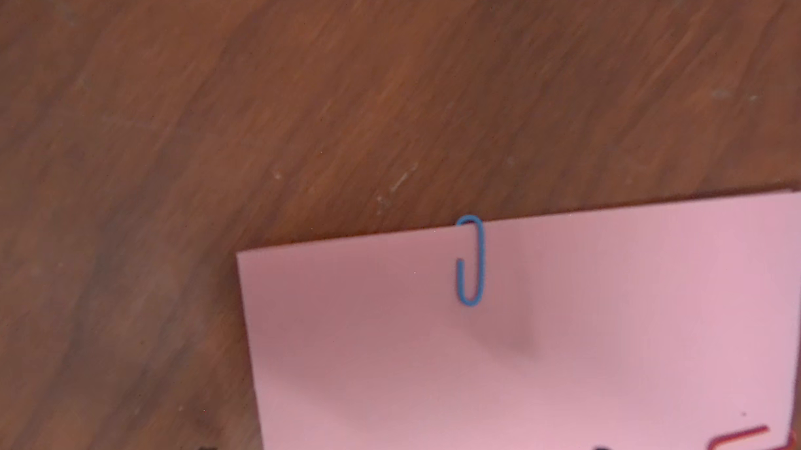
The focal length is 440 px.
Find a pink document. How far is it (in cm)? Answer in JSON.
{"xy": [441, 411], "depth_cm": 11.7}
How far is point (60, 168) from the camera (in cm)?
9.7
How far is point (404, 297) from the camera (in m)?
0.111
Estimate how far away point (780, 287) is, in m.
0.124
